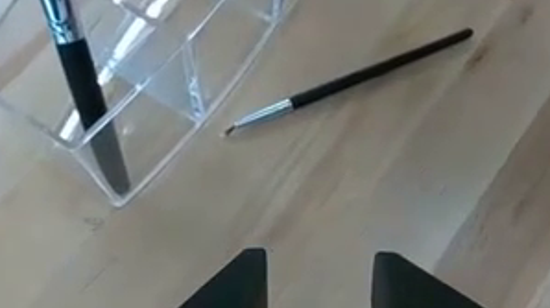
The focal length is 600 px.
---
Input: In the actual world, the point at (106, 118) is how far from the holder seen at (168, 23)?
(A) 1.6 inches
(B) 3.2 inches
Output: B
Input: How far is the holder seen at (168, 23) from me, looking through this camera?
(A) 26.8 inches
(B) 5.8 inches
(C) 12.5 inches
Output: C
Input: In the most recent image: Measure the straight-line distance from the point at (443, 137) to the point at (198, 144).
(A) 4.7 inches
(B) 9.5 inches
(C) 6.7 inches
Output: A
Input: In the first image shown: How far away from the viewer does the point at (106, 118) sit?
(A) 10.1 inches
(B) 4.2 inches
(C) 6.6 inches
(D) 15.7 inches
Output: A
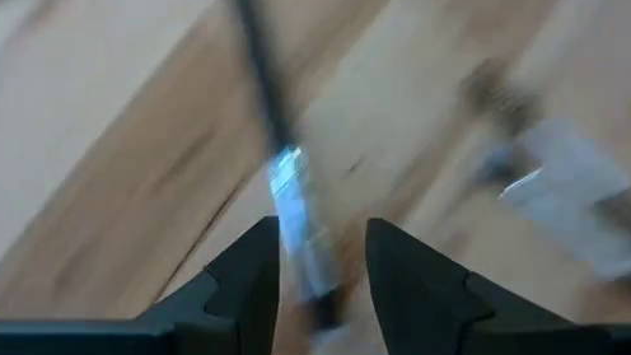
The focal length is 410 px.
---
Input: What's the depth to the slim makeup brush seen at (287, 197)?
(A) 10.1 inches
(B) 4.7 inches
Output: B
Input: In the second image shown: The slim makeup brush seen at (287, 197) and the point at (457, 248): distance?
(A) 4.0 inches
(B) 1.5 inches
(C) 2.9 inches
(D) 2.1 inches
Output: D
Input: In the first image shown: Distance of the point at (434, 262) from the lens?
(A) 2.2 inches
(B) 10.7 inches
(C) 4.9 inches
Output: B
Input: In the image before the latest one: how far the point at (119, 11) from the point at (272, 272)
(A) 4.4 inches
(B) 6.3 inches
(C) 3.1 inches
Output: B
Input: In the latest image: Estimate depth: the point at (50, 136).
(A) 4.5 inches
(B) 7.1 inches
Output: A
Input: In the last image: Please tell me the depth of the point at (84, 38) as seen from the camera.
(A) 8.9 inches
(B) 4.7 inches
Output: B
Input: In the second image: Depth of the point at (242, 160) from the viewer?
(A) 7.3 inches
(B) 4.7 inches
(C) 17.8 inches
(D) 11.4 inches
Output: B
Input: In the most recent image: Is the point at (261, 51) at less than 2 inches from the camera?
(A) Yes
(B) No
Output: B
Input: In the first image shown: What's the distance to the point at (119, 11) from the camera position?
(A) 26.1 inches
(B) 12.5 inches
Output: B
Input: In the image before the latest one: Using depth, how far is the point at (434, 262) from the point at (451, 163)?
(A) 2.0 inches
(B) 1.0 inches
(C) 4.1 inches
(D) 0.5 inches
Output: A
